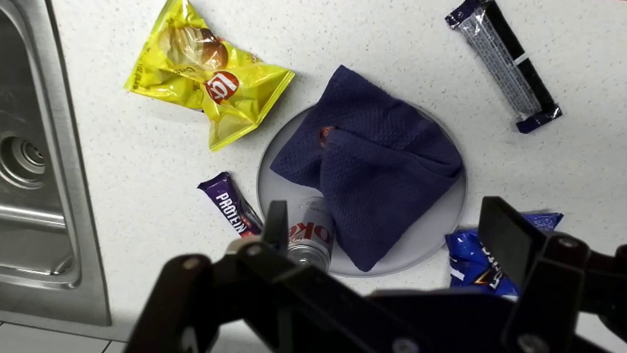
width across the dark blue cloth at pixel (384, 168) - 18.8 centimeters
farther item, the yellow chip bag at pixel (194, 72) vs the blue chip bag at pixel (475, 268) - the blue chip bag
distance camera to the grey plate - 48.2 centimeters
